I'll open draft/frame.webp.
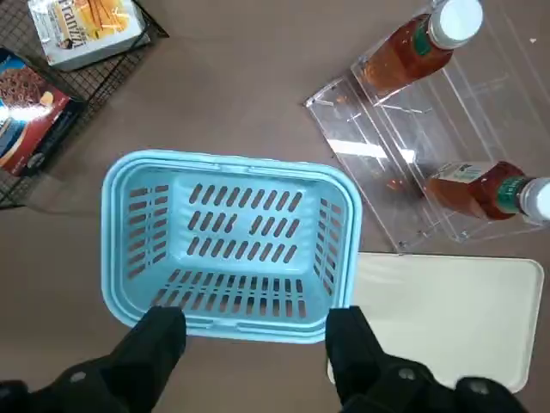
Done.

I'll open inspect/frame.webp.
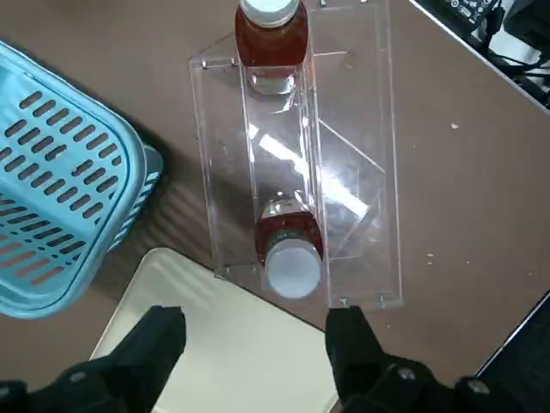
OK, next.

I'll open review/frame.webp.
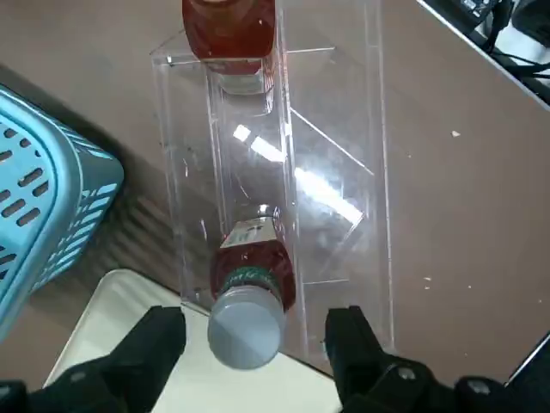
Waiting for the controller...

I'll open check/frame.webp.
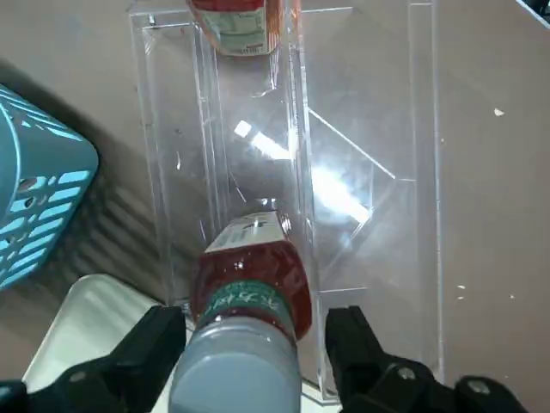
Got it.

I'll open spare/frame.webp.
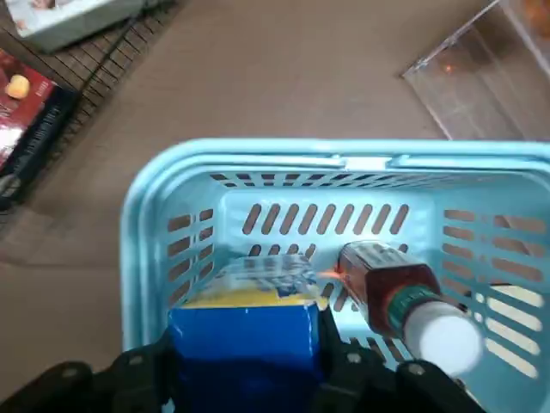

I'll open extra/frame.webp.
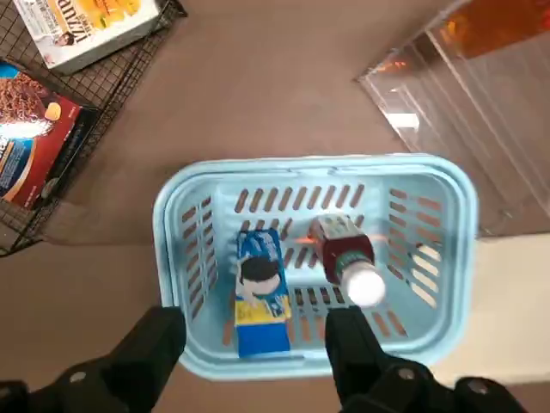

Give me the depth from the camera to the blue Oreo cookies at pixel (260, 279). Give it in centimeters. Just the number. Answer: 39.6
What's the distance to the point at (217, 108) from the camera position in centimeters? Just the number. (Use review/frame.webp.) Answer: 42.3
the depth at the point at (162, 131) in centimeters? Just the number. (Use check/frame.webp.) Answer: 35.6
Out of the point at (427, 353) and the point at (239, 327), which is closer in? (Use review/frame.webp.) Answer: point at (239, 327)
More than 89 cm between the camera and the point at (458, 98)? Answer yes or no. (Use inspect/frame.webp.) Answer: No
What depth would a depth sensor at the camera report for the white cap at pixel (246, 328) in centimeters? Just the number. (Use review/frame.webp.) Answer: 16.7
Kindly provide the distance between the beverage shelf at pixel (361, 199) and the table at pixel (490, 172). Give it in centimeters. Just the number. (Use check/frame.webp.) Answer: 14.6
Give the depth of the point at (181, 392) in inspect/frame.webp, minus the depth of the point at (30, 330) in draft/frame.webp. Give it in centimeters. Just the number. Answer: -8.4
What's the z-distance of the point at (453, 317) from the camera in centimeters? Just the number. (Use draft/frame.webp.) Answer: 61.6
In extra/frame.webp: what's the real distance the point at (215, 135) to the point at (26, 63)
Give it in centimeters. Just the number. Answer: 27.0
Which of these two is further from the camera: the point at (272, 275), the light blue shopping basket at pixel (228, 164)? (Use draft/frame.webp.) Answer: point at (272, 275)
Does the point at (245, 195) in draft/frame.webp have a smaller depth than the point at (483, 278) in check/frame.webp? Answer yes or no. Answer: No
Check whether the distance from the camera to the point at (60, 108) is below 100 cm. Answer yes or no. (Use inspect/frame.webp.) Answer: Yes
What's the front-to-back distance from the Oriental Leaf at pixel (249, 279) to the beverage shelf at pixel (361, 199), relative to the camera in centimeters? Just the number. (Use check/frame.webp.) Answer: 21.8
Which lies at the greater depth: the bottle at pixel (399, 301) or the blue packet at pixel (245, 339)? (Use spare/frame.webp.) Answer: bottle
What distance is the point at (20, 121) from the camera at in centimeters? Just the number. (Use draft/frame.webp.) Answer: 50.9
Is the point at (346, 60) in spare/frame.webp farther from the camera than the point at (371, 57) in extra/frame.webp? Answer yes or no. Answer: No
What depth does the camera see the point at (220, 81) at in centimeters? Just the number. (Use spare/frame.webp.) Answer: 38.1
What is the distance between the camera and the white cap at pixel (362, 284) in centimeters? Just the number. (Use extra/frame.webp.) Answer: 31.7
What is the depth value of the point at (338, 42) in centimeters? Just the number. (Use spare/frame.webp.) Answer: 38.1
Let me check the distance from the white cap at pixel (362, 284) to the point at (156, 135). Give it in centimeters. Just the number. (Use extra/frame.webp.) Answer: 35.1
